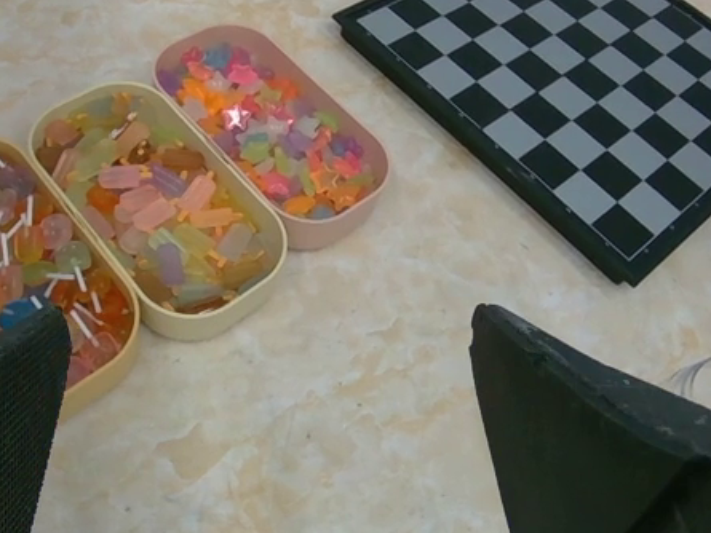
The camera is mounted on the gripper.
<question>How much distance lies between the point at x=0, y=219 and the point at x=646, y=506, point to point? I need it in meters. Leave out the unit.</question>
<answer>0.399</answer>
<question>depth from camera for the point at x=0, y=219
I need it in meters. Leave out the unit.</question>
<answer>0.394</answer>
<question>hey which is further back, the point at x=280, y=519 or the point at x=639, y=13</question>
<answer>point at x=639, y=13</answer>
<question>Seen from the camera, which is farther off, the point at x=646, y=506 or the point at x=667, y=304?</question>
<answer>point at x=667, y=304</answer>
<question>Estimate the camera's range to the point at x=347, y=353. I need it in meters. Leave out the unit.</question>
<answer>0.447</answer>
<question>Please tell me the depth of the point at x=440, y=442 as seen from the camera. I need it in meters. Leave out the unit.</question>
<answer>0.432</answer>
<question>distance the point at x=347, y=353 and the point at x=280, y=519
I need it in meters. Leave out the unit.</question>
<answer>0.110</answer>
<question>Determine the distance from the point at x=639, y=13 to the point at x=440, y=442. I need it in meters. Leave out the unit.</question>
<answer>0.466</answer>
